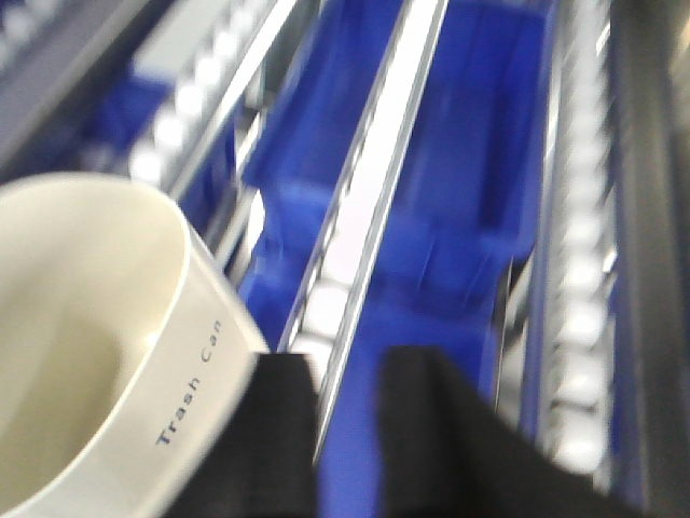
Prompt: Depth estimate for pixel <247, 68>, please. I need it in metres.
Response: ~0.457m

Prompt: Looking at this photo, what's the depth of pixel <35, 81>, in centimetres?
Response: ~36.5cm

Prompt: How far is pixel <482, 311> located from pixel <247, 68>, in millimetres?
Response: ~446mm

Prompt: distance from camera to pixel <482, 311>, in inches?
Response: ~28.3in

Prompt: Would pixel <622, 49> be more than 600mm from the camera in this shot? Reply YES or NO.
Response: NO

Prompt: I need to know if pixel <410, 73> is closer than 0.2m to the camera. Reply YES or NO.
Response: NO

